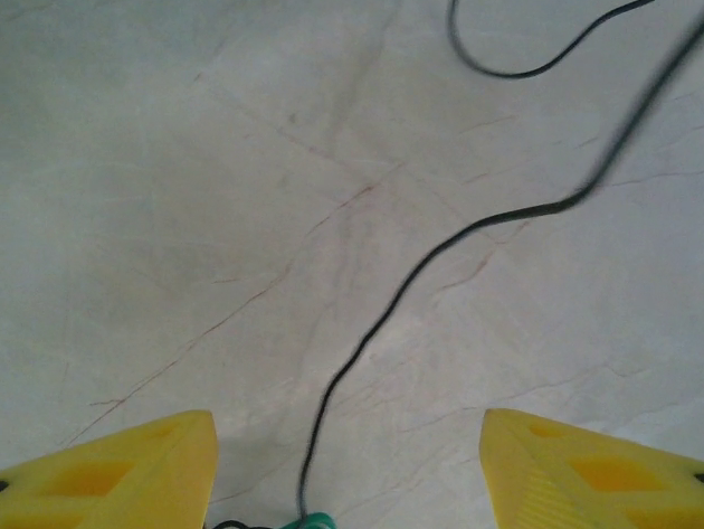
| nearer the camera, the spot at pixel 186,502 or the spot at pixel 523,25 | the spot at pixel 186,502 |
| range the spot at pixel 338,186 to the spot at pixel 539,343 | 4.3 in |
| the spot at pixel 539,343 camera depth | 7.1 in |
